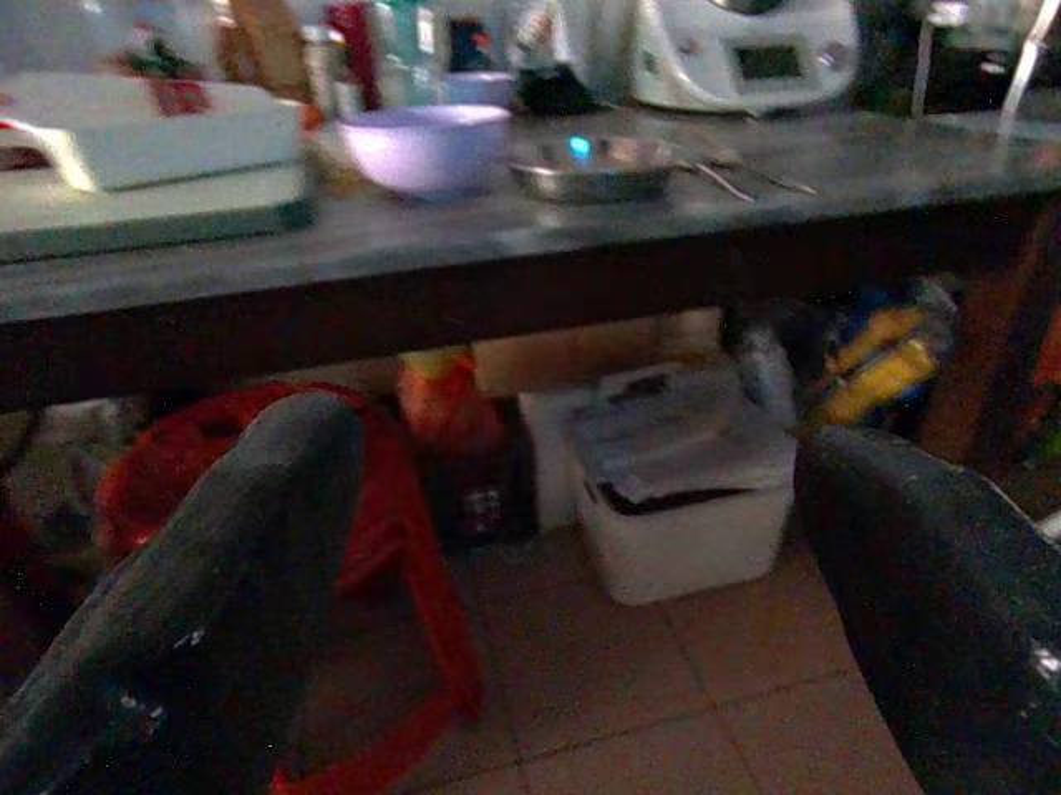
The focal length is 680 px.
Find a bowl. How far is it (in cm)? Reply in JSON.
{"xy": [406, 158], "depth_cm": 53.7}
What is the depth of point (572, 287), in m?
0.53
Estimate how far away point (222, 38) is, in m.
0.89
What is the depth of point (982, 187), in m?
0.56
